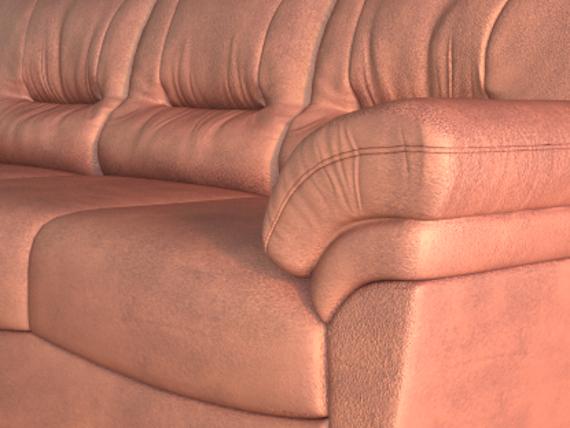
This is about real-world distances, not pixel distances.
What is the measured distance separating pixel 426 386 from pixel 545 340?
0.27 metres

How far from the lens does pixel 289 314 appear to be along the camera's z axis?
160 cm

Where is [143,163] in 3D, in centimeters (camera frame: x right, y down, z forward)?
(-31, -11, 263)

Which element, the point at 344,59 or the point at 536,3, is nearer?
the point at 536,3

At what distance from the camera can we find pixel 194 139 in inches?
99.9

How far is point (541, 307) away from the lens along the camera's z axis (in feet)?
5.55

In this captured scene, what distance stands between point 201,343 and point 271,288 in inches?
5.4

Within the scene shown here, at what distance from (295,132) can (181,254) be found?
27.7 inches

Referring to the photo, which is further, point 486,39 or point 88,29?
point 88,29

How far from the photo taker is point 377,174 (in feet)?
4.87

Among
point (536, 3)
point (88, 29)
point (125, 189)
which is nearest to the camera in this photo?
point (536, 3)

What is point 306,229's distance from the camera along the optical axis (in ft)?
5.15

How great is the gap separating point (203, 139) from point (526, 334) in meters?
1.03

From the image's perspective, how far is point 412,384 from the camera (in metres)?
1.50

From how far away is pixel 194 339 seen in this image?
5.56 feet

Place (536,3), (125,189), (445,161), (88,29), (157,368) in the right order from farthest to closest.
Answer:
(88,29), (125,189), (536,3), (157,368), (445,161)

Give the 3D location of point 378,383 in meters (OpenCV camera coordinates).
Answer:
(0.11, 0.20, 1.52)

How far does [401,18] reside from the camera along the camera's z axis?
233 cm

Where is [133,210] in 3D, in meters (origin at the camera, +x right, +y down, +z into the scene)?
(-0.25, -0.01, 1.99)

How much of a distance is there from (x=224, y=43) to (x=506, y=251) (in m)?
1.19

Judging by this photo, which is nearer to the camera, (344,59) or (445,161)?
(445,161)

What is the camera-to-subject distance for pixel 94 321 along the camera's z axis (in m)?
1.84

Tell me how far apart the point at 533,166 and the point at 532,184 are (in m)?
0.02
